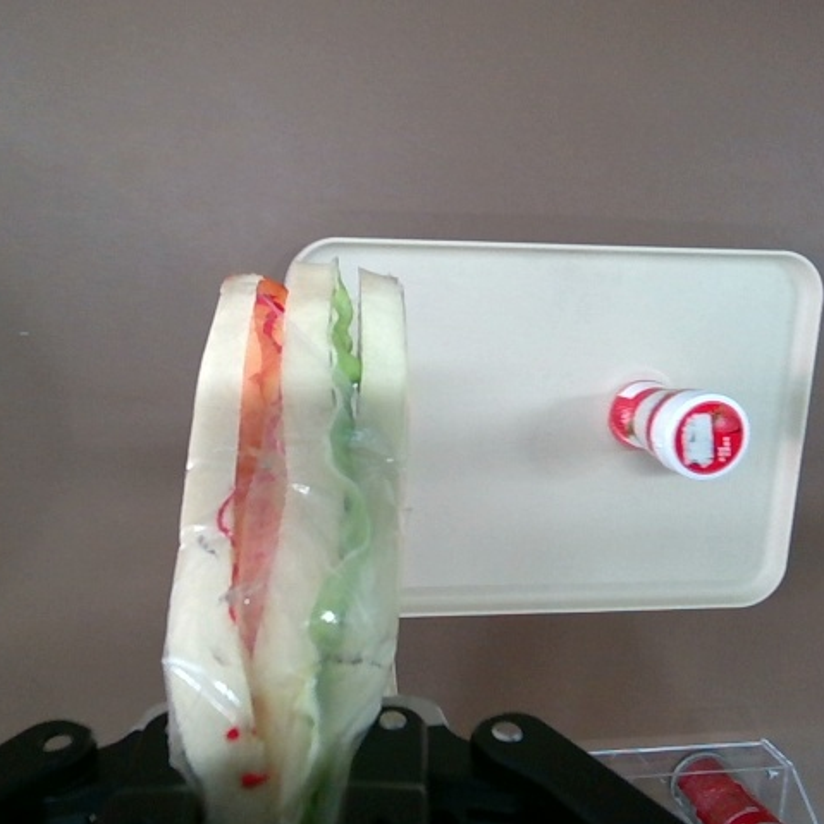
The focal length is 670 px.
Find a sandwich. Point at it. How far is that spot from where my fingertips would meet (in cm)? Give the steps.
Where the fingertips would meet: pixel (294, 636), depth: about 16.3 cm
Sandwich: pixel (279, 652), depth: about 11.2 cm
Ahead = object depth - fingertip depth = 11.2 - 16.3 = -5.1 cm
Right of the fingertips: about 0.1 cm
Down from the fingertips: about -1.4 cm
Straight-line distance = sqrt(ahead^2 + right^2 + down^2) = sqrt((-5.1)^2 + 0.1^2 + (-1.4)^2) = 5.3 cm
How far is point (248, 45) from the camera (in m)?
0.42
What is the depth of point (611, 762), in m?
0.53
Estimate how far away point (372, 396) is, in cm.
15.3
